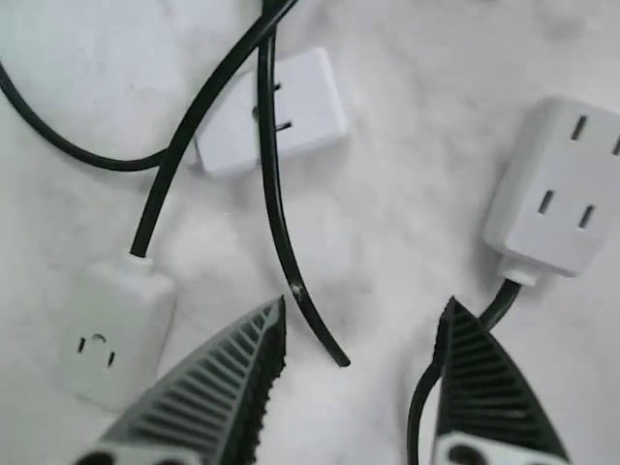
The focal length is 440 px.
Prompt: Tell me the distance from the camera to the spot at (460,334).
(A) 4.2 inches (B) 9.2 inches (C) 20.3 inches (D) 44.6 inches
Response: A

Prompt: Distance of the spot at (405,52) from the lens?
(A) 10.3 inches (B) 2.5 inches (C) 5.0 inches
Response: C

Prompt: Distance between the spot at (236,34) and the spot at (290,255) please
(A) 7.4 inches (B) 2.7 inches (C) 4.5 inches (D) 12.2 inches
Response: B

